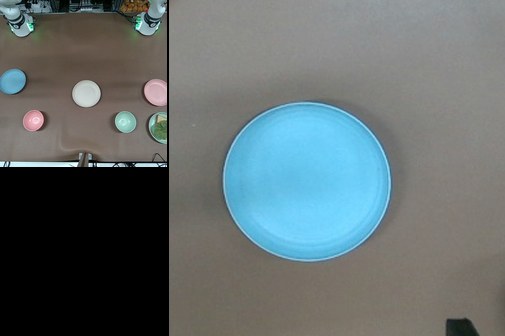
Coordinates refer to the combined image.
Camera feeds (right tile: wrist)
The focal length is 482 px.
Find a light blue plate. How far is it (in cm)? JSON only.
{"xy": [307, 180], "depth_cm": 59.2}
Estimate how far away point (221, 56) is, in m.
0.559
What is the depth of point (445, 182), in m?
0.594
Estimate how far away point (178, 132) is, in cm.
58.2
